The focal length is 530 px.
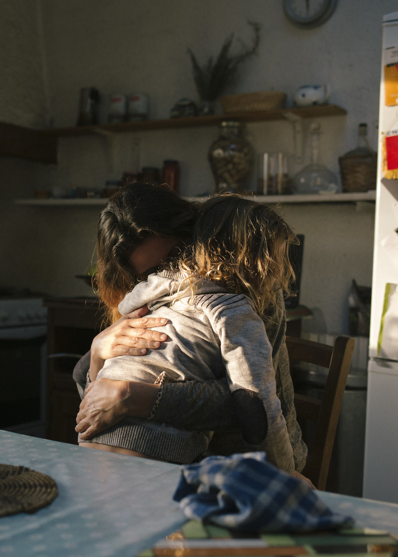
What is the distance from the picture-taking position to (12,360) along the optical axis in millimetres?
2938

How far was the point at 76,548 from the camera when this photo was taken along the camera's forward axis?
0.51 meters

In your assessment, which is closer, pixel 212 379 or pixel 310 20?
pixel 212 379

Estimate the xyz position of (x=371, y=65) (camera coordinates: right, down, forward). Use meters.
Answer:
(0.84, -1.04, 2.59)

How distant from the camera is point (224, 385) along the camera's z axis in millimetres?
972

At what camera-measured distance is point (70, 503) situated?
617mm

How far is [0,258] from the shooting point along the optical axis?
12.1 feet

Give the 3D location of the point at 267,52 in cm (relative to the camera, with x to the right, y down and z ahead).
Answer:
(37, -122, 284)

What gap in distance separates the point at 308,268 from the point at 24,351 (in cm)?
166

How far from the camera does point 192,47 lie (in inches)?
121

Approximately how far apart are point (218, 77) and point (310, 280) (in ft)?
3.93

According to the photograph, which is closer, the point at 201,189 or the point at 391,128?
the point at 391,128

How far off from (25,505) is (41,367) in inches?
104

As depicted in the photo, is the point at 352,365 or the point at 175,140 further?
the point at 175,140

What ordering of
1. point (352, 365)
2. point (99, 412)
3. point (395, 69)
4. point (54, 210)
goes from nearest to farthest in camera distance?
1. point (99, 412)
2. point (395, 69)
3. point (352, 365)
4. point (54, 210)

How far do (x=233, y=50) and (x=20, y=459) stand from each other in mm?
2682

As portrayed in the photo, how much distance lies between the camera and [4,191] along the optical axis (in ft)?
12.0

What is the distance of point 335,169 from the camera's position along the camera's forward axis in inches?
106

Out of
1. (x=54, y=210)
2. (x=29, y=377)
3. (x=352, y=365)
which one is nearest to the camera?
(x=352, y=365)

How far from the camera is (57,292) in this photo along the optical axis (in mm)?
3596

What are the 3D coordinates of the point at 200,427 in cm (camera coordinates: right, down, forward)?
(0, 28, 98)

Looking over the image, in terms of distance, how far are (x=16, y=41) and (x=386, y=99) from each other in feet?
8.70

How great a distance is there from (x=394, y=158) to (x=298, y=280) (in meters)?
0.84
